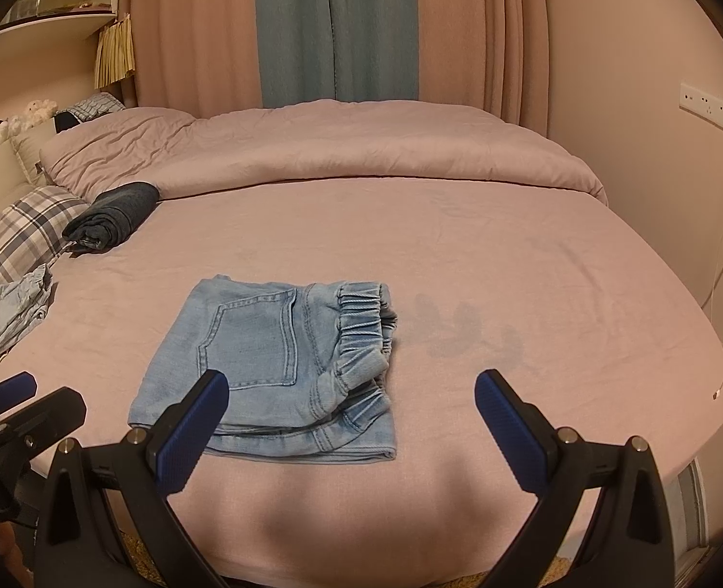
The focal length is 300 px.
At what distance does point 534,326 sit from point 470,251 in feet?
0.505

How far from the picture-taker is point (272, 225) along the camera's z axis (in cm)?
49.0

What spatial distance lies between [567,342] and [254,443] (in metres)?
0.328

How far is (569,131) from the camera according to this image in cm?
102.3

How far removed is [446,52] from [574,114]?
67.9cm

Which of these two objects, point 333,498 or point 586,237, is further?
point 586,237

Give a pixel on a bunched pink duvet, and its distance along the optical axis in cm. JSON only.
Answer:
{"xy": [354, 141], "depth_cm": 63.1}

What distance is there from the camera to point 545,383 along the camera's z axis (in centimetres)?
23.8

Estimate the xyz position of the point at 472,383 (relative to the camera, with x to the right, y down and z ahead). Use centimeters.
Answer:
(10.0, 8.0, 24.8)

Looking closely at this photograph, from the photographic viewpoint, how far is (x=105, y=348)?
0.274m

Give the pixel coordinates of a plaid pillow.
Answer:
[13,235]

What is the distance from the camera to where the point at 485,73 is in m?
1.065

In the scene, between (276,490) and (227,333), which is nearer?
(276,490)

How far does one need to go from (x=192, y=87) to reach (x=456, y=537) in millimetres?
1840

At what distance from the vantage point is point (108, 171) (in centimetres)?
66.9

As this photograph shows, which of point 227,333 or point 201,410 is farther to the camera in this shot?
point 227,333

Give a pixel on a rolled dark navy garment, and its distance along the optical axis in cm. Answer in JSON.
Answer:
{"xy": [112, 216], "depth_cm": 46.1}

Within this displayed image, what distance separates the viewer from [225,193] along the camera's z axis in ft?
2.103

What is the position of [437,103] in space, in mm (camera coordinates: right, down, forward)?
(377, -924, 1204)

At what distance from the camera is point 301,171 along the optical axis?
63.2cm

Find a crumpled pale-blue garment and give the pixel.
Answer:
(13,315)
